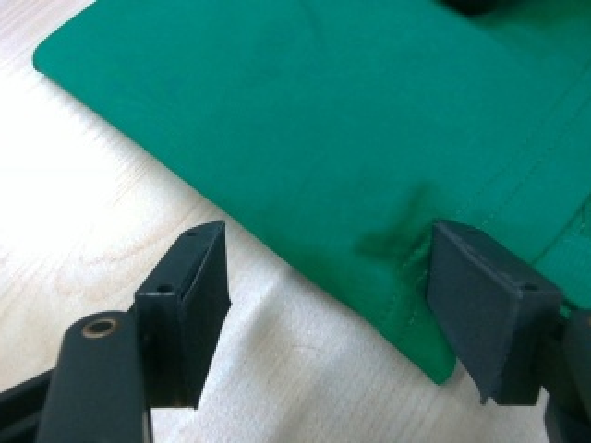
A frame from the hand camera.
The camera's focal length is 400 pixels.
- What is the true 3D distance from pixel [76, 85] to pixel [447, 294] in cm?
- 18.1 cm.
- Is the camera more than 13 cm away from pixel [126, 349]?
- No.
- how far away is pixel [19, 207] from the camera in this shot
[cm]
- 16.1 cm.
